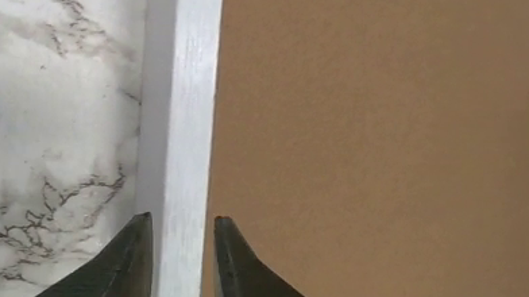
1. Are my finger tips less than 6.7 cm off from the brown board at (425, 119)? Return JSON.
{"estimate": false}
